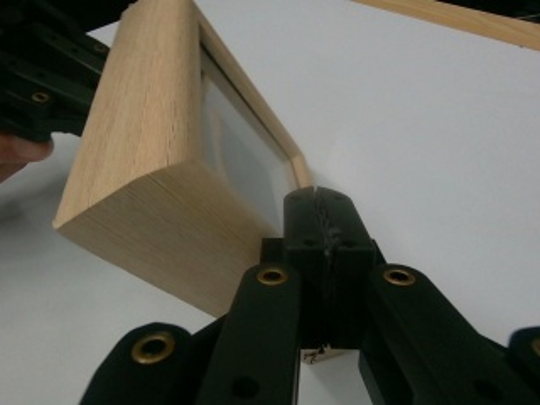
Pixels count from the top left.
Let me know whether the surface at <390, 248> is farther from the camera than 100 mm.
yes

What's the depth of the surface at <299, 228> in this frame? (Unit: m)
The depth is 0.086 m.

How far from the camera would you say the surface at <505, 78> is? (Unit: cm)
Depth: 27.5 cm.

